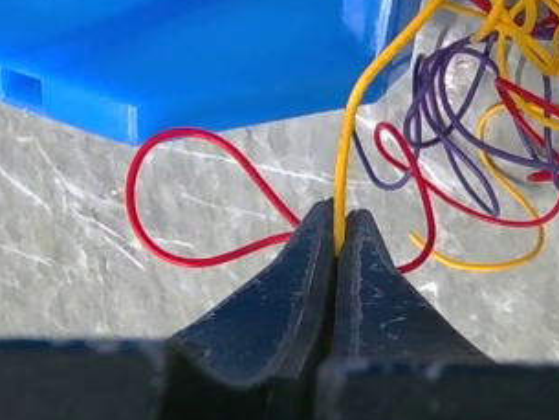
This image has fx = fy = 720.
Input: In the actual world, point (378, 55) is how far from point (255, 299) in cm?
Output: Around 9.4cm.
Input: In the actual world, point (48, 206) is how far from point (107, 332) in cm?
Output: Around 7.2cm.
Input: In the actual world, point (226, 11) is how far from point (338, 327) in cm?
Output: Around 14.2cm.
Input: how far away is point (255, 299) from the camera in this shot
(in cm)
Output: Around 9.8cm.
